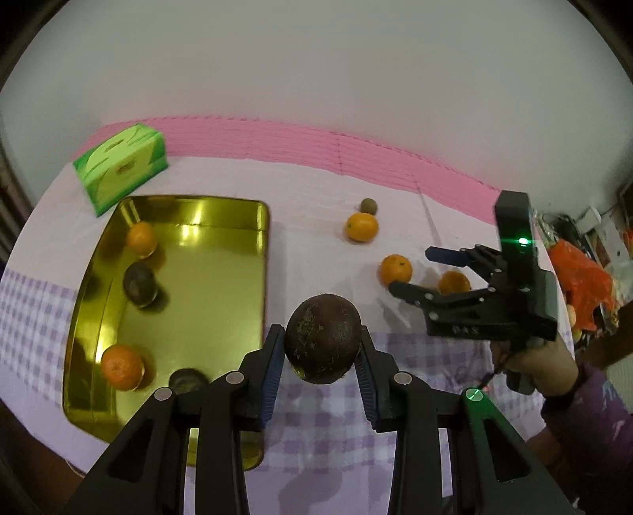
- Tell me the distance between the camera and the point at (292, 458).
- 15.9 cm
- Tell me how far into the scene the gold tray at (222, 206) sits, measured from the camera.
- 23.1 cm
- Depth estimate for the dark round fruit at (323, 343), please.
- 9.6 cm
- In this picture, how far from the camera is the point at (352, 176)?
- 36.9 cm
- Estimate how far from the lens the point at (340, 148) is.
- 40.5 cm
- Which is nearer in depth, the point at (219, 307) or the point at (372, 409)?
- the point at (372, 409)
